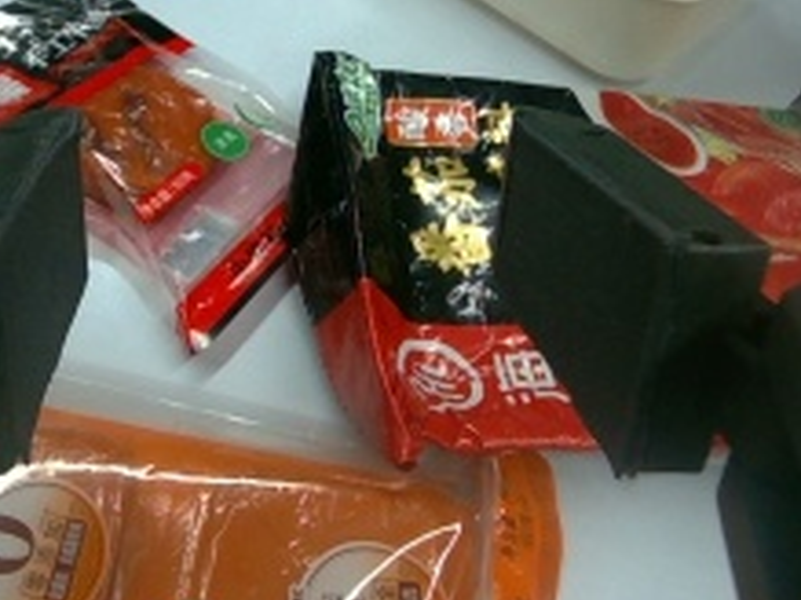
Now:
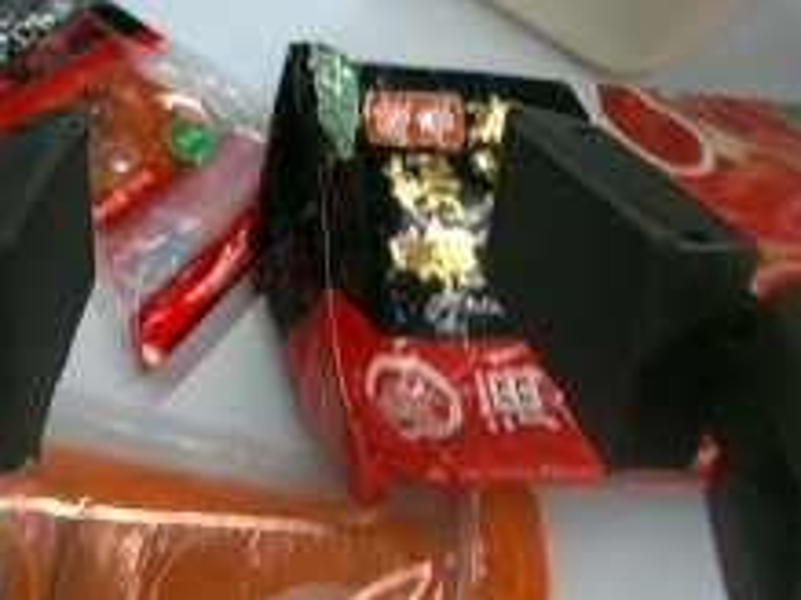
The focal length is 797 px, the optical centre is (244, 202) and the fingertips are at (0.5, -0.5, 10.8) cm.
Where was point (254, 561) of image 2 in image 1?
[302, 521]
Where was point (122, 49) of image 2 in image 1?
[156, 56]
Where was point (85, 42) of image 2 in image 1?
[121, 49]
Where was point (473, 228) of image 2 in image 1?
[486, 225]
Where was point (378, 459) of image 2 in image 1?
[414, 429]
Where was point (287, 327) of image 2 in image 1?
[321, 313]
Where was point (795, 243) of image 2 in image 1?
[780, 237]
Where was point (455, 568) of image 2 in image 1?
[480, 527]
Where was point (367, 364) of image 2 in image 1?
[397, 346]
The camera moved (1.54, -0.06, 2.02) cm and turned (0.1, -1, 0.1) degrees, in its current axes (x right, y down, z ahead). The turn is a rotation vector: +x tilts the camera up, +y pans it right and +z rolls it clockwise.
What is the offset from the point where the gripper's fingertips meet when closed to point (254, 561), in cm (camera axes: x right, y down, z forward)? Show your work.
Same point in image 1: (302, 521)
Lens distortion: small
With the camera's turn undone = (302, 521) rotated by (-0.1, 1, -0.1) degrees = (317, 523)
Parallax in x = 317 - 254 = 63 px
Pixels from centre = 317 - 244 = 73 px
Depth = (focal length * move right - pixels from centre * move ahead) / parallax = (797 * 1.54 - 73 * 2.02) / 63 = (1227.38 - 147.46) / 63 = 1079.92 / 63 = 17.1 cm
Right of the camera = (x - centre x) * depth / focal length = (254 - 244) * 17.1 / 797 = 0.2 cm
Down from the camera = (y - centre y) * depth / focal length = (561 - 202) * 17.1 / 797 = 7.7 cm
Offset = (right, down, depth) - fingertips = (0.2, 7.7, 17.1) - (0.5, -0.5, 10.8) = (-0.3, 8.2, 6.3) cm
Between the fingers? no
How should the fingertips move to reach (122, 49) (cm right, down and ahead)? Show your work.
Same point in image 1: (156, 56)
Lens distortion: small
With the camera's turn undone = (156, 56) rotated by (-0.1, 1, -0.1) degrees = (170, 58)
Parallax in x = 170 - 122 = 48 px
Pixels from centre = 170 - 244 = -74 px
Depth = (focal length * move right - pixels from centre * move ahead) / parallax = (797 * 1.54 - (-74) * 2.02) / 48 = (1227.38 - (-149.48)) / 48 = 1376.86 / 48 = 28.7 cm
Right of the camera = (x - centre x) * depth / focal length = (122 - 244) * 28.7 / 797 = -4.4 cm
Down from the camera = (y - centre y) * depth / focal length = (49 - 202) * 28.7 / 797 = -5.5 cm
Offset = (right, down, depth) - fingertips = (-4.4, -5.5, 28.7) - (0.5, -0.5, 10.8) = (-4.9, -5.0, 17.9) cm
Between the fingers? no
